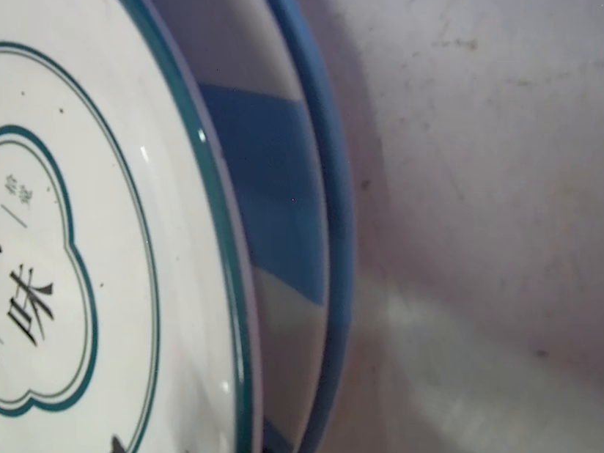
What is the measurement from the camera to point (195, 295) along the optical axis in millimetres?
97

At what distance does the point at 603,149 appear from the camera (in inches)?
3.62

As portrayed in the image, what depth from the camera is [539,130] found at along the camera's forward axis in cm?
9.4

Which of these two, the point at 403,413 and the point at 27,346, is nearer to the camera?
the point at 403,413

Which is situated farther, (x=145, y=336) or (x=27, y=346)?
(x=27, y=346)

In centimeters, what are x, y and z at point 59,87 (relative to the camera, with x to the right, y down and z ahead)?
(-6.0, -3.2, 11.1)

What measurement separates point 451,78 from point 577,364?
0.168 feet

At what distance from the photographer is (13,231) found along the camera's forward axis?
0.445ft

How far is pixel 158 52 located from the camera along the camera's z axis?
0.271 feet

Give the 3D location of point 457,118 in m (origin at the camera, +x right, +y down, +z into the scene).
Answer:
(0.027, -0.019, 0.098)

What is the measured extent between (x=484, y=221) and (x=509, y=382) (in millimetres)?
29

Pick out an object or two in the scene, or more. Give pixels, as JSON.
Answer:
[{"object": "blue-white striped plate", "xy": [280, 184]}]

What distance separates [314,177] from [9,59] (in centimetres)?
8.6

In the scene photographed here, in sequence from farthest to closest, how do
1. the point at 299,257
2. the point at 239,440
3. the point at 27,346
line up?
the point at 27,346, the point at 299,257, the point at 239,440

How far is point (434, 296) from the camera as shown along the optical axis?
0.106m

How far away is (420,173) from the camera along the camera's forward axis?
10.3 centimetres

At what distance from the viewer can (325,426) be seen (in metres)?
0.121

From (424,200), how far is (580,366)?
0.036m
